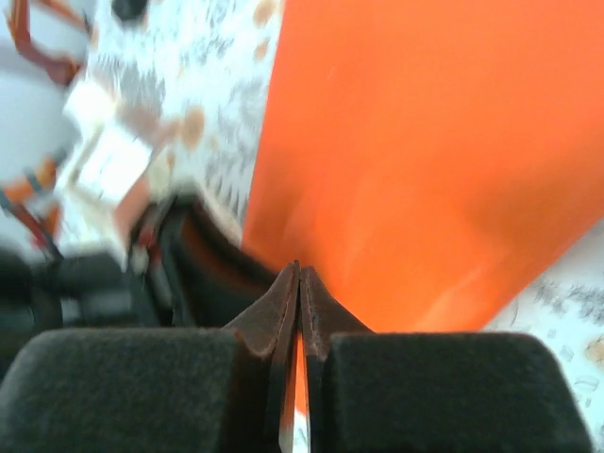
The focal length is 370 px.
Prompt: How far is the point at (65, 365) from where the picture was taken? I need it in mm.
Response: I'd estimate 33 millimeters.

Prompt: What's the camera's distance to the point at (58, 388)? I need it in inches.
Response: About 1.2 inches.

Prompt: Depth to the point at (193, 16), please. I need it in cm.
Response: Depth: 42.8 centimeters.

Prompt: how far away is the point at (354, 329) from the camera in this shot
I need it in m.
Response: I'd say 0.083 meters.

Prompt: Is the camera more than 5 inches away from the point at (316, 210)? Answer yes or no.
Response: yes

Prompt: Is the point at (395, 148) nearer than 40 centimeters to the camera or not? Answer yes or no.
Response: yes

